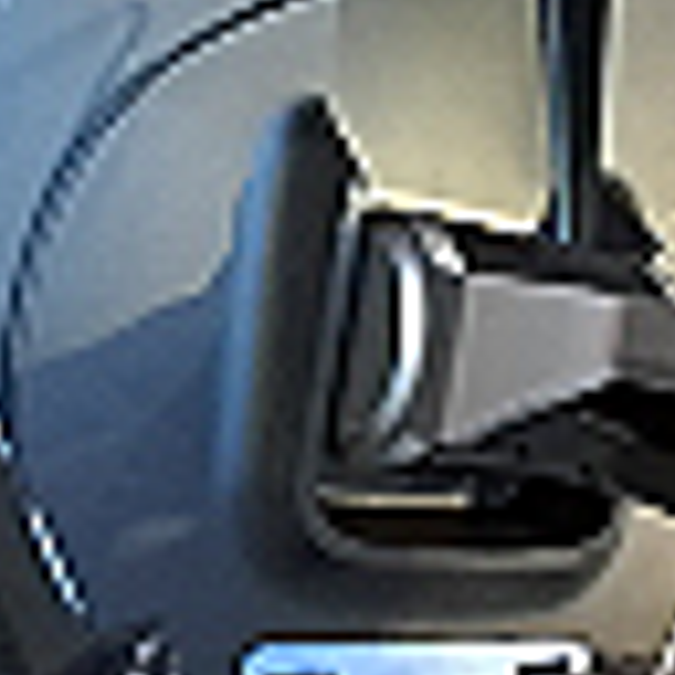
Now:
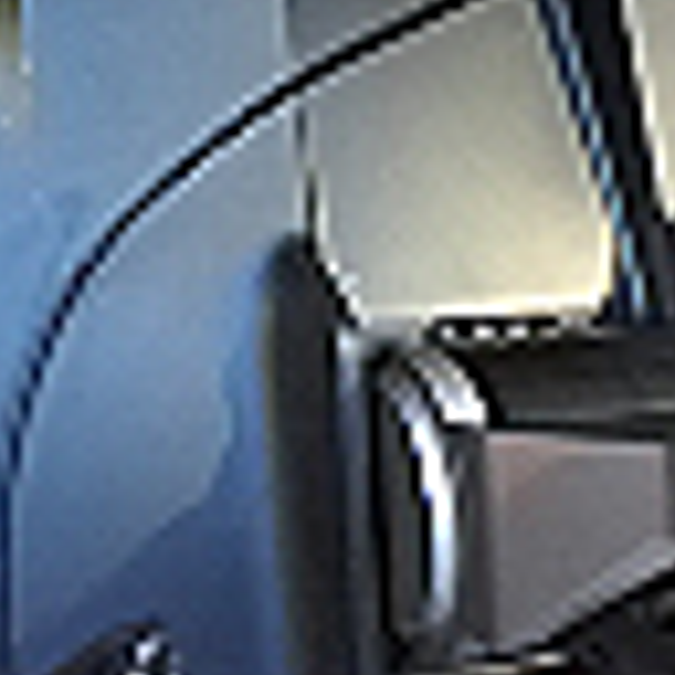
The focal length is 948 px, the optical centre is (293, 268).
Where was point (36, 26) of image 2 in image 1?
out of view
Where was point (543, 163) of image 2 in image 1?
[512, 104]
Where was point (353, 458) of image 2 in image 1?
[337, 287]
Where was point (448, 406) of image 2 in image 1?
[435, 253]
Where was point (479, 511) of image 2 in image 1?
[447, 336]
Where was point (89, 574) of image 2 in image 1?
[95, 331]
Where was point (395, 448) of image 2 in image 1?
[379, 285]
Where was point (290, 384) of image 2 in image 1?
[291, 218]
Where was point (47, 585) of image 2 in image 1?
[59, 331]
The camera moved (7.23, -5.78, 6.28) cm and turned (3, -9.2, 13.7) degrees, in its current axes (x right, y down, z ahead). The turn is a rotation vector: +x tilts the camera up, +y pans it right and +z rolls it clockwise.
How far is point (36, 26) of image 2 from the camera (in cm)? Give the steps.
In image 1: out of view, so can't triangulate
Depth by eye ≈ 41.6 cm
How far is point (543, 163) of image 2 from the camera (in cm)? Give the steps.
In image 1: (512, 104)
Lens distortion: small
With the camera's turn undone = (512, 104) rotated by (-3, 9.2, -13.7) degrees = (634, 80)
Disparity in x = 634 − 543 = 91 px
Pixels from centre = 634 − 293 = 341 px
Depth = (focal length × move right − pixels from centre × move ahead) ÷ disparity = (948 × 7.23 − 341 × 6.28) ÷ 91 = (6854.04 − 2141.48) ÷ 91 = 4712.56 ÷ 91 = 51.8 cm
